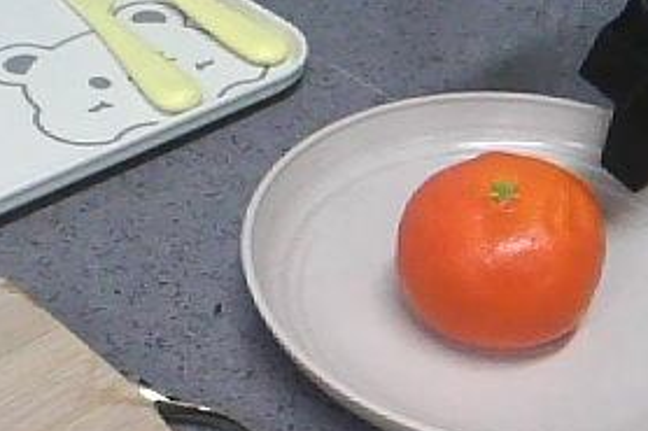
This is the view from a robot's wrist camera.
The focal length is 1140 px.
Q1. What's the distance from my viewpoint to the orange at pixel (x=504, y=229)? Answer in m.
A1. 0.369

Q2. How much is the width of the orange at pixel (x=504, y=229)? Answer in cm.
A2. 7.0

